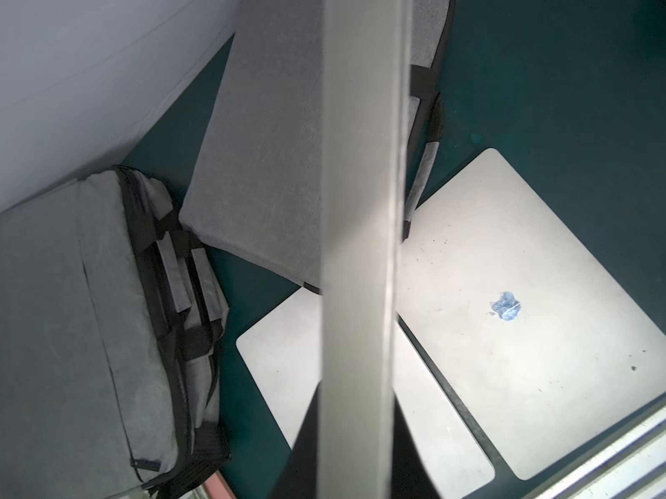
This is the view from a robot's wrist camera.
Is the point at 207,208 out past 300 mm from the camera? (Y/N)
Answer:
Y
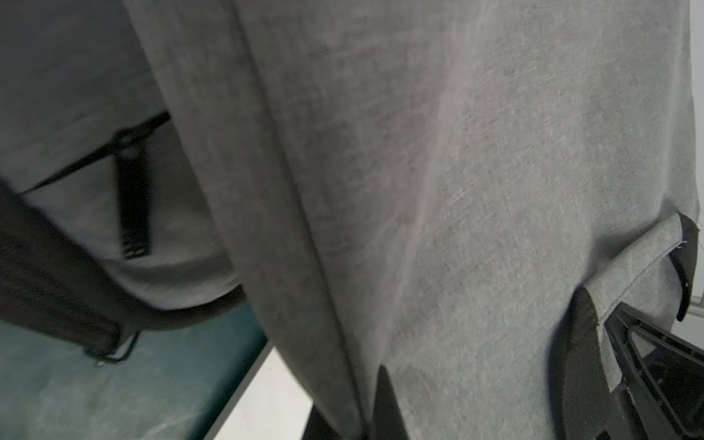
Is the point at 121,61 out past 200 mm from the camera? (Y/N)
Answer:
N
